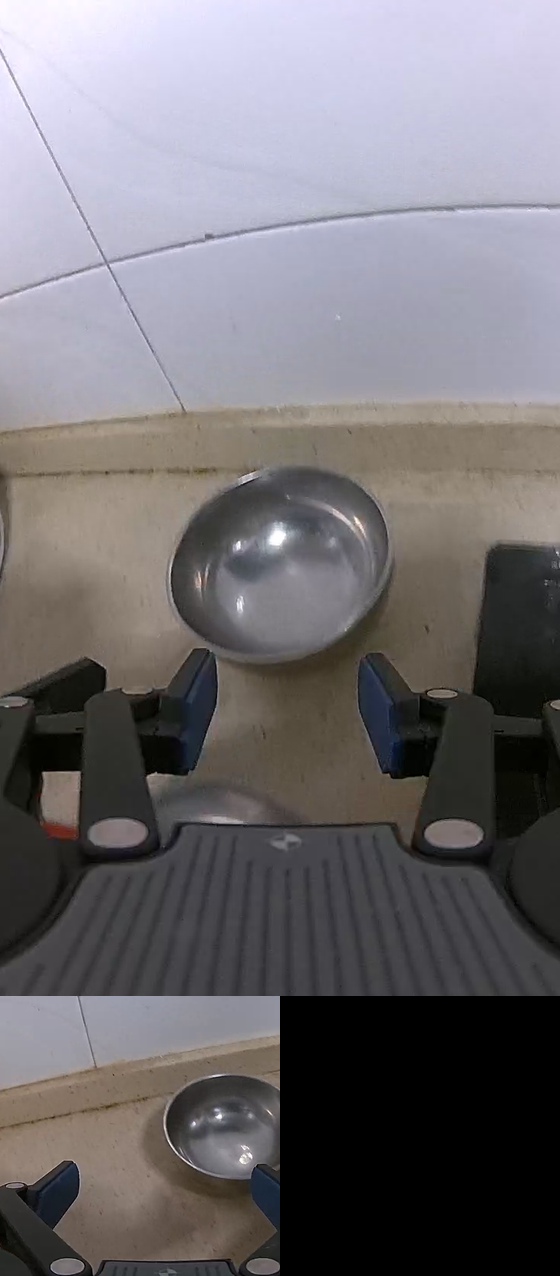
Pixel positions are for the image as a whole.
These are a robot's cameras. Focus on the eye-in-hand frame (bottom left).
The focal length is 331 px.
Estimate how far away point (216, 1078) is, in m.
0.298
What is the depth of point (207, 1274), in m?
0.060
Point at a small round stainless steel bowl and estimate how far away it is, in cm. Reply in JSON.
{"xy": [233, 1131], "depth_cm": 29.6}
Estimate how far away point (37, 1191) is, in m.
0.105
